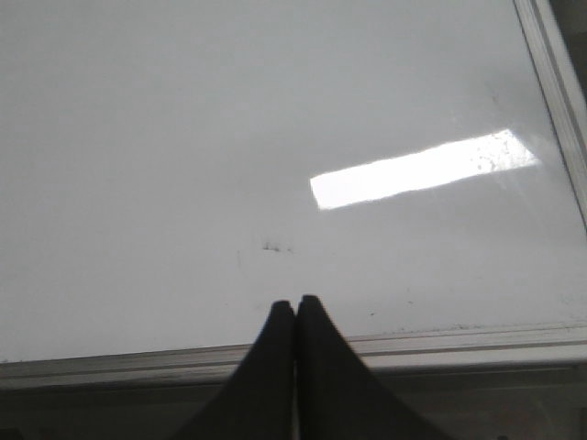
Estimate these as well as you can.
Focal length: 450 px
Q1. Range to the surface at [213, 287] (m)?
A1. 0.291

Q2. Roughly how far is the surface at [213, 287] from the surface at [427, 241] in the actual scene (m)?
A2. 0.138

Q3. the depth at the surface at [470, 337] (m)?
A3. 0.242

